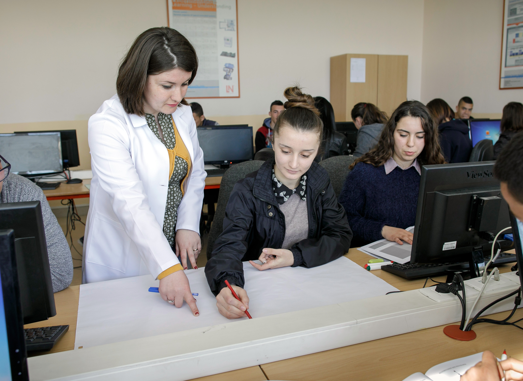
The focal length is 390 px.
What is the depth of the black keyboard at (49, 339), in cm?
83.1
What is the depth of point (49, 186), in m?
2.961
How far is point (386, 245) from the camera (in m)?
1.377
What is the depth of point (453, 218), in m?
1.070
